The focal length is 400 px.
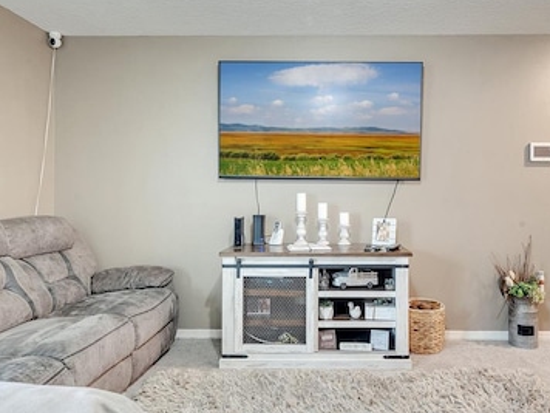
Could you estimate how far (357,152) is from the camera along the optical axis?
3.42 m

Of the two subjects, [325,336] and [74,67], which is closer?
[325,336]

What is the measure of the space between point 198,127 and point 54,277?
1572 millimetres

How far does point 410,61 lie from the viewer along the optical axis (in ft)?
10.9

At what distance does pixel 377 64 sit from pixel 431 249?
168cm

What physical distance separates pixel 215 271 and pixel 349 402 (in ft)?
5.58

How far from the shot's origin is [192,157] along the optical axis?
3.64 metres

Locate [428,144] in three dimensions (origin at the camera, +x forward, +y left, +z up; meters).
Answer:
(3.36, -1.36, 0.54)

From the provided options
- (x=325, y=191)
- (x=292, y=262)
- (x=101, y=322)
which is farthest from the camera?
(x=325, y=191)

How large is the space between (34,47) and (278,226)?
2.53 m

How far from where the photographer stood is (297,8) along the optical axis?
9.54ft

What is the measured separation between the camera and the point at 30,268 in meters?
2.88

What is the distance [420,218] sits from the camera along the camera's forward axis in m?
3.40

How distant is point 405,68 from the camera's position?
3.31 metres

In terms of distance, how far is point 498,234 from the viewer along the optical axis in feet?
10.9

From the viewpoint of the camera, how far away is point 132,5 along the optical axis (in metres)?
3.03

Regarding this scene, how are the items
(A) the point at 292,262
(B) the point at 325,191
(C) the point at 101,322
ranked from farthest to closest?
1. (B) the point at 325,191
2. (A) the point at 292,262
3. (C) the point at 101,322

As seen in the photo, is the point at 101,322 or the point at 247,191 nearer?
the point at 101,322

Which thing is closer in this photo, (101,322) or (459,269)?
(101,322)

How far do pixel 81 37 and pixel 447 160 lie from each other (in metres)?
3.42

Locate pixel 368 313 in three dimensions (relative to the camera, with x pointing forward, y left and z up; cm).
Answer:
(294, -71, -78)

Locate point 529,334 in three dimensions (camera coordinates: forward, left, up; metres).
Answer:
(3.09, -2.07, -1.04)

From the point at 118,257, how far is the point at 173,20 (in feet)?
6.77
